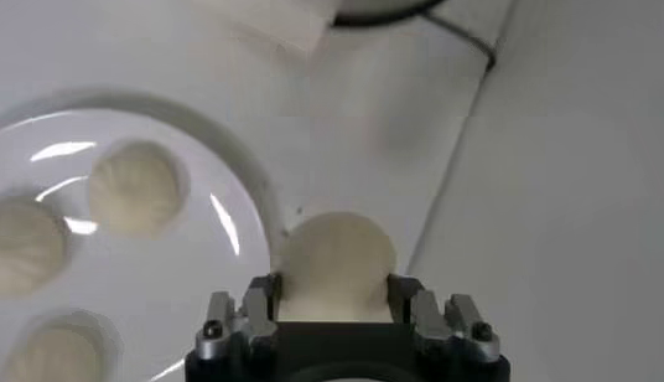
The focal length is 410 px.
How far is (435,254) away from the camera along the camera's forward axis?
0.514 meters

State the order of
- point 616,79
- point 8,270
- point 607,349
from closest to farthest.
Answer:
point 8,270
point 607,349
point 616,79

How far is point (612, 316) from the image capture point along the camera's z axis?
44.2cm

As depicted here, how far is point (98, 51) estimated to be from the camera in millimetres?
383

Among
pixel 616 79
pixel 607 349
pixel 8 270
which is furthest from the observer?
pixel 616 79

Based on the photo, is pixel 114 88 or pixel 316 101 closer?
pixel 114 88

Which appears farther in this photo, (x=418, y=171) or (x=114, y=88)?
(x=418, y=171)

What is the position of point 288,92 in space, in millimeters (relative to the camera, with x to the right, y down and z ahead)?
(-49, -109, 447)

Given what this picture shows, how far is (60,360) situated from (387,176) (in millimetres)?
395

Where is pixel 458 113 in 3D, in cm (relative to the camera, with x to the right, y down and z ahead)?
(16.1, -9.8, 52.2)

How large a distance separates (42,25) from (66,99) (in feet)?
0.233

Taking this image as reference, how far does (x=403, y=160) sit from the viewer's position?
50.0 centimetres

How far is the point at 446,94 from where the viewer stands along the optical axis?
51.4cm

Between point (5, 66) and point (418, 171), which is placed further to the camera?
point (418, 171)

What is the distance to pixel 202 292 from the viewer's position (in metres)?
0.430

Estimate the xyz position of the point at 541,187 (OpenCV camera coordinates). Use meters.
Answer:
(0.280, -0.004, 0.553)

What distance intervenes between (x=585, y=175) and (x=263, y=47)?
0.440 m

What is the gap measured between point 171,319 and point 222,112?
0.226m

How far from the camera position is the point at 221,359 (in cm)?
14.0

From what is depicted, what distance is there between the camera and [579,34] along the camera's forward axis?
52.0 cm

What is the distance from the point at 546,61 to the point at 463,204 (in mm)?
213

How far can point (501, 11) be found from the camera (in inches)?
20.90

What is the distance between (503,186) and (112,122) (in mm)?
470
